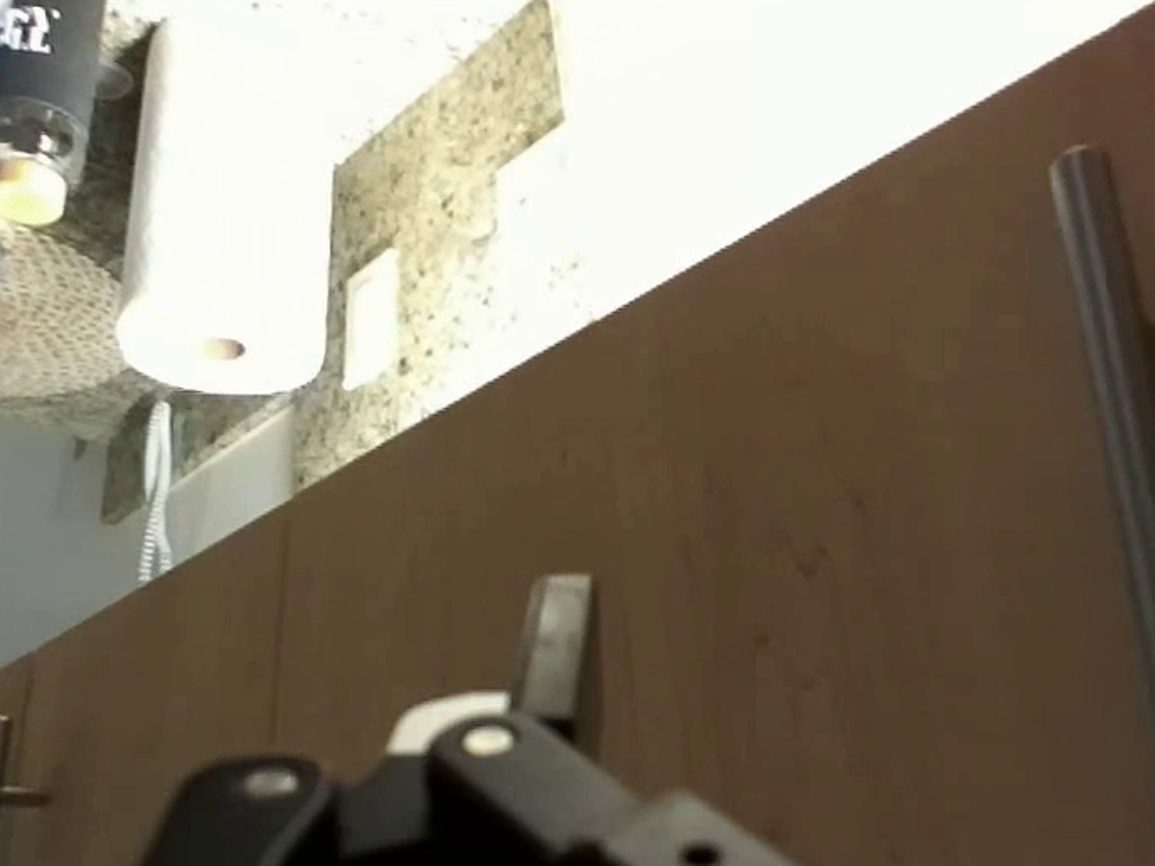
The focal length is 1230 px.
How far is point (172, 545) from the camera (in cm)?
136.2
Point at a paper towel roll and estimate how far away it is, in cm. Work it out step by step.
Pixel: (234, 167)
Opposite edges: (218, 393), (238, 11)
Size in pixels = √((238 − 218)² + (393 − 11)²) = 383 px
Real size ≈ 32.5 cm
Depth = focal length × real size ÷ size in pixels = 1230 × 32.5 ÷ 383 = 104.4 cm
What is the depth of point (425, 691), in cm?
41.3
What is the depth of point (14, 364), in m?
1.34
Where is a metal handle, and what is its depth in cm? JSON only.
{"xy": [1125, 347], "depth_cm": 24.0}
